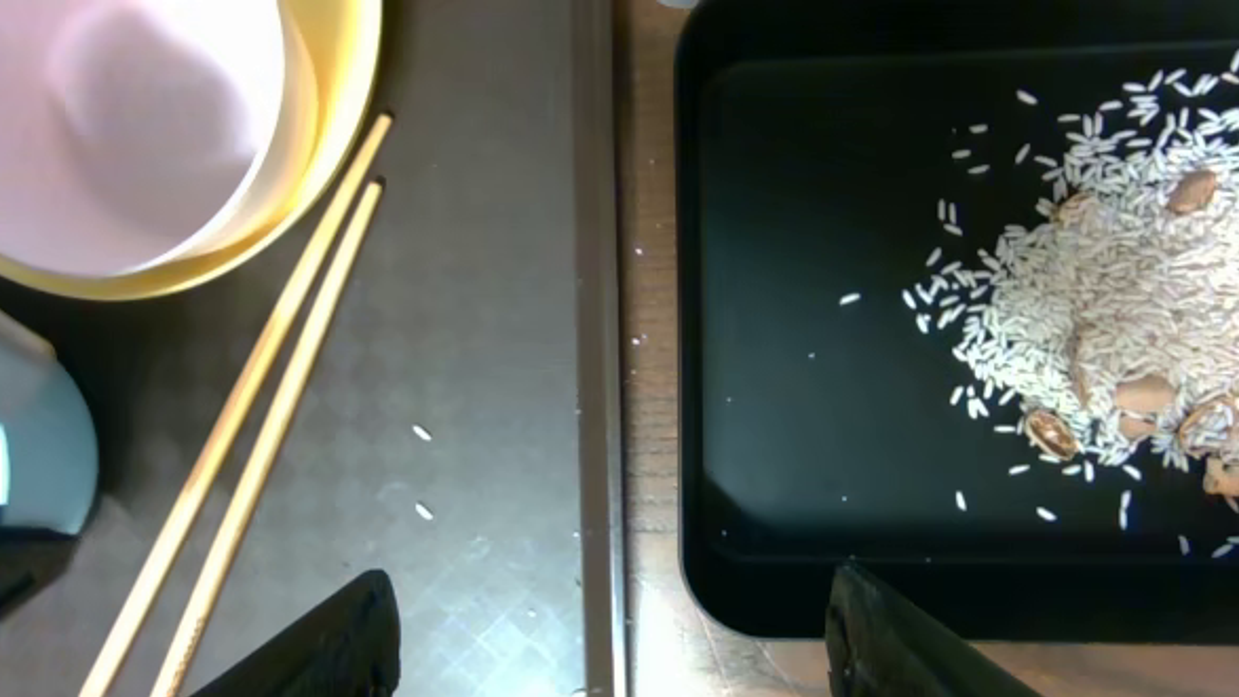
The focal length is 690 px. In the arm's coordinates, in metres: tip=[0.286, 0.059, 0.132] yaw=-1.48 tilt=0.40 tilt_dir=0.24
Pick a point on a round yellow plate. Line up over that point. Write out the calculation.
Round yellow plate: pixel (332, 32)
Spot straight below the gripper: (626, 464)
Error right in the image ≈ -0.097 m
Error up in the image ≈ 0.141 m
Image right, in the arm's axes = (cos(yaw), sin(yaw)) = (cos(-1.48), sin(-1.48)) = (0.091, -0.996)
Image up, in the arm's axes = (-sin(yaw), cos(yaw)) = (0.996, 0.091)
Move = error right * image right + error up * image up = -0.097 * (0.091, -0.996) + 0.141 * (0.996, 0.091) = (0.132, 0.109) m
New position = tip + move = (0.286, 0.059) + (0.132, 0.109) = (0.418, 0.168) m
Distance to move = sqrt(0.132^2 + 0.109^2) = 0.171 m
Lined up already (within 0.02 m)? 0.171 >= 0.02, so no
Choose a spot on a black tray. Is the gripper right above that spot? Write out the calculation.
Black tray: pixel (828, 87)
Spot straight below the gripper: (626, 464)
Error right in the image ≈ 0.065 m
Error up in the image ≈ 0.126 m
Image right, in the arm's axes = (cos(yaw), sin(yaw)) = (cos(-1.48), sin(-1.48)) = (0.091, -0.996)
Image up, in the arm's axes = (-sin(yaw), cos(yaw)) = (0.996, 0.091)
Move = error right * image right + error up * image up = 0.065 * (0.091, -0.996) + 0.126 * (0.996, 0.091) = (0.131, -0.053) m
New position = tip + move = (0.286, 0.059) + (0.131, -0.053) = (0.417, 0.006) m
Distance to move = sqrt(0.131^2 + (-0.053)^2) = 0.141 m
Lined up (within 0.02 m)? 0.141 >= 0.02, so no
